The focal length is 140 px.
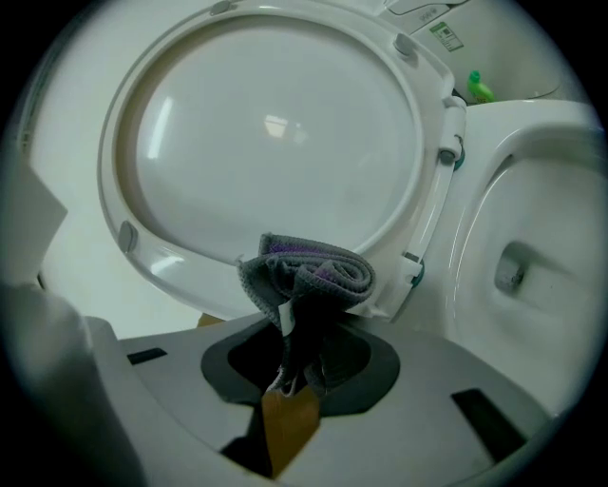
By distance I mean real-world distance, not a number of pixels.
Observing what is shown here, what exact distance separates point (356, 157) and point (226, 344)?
6.27 inches

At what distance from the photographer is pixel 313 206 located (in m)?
0.12

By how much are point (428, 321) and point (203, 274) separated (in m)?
0.22

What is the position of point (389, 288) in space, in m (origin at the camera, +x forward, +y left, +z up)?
(0.146, -0.096, -0.056)

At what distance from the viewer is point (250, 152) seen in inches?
3.99

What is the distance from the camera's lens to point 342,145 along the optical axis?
0.11m

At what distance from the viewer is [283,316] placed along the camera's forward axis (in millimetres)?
78

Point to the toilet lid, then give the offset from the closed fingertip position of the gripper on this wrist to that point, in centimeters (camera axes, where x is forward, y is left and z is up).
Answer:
[275, 124], offset (-1.0, 1.7, 14.7)

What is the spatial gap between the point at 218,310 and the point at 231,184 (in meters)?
0.12

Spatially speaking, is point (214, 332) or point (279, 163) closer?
point (214, 332)

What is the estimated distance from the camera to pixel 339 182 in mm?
118

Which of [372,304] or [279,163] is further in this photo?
[372,304]

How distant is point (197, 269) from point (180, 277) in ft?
0.08

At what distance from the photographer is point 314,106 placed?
9.5 centimetres

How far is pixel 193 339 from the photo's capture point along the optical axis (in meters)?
0.05

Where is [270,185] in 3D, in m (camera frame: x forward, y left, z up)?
(0.111, 0.028, 0.045)

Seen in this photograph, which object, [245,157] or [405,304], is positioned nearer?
[245,157]

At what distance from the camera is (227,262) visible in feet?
0.37
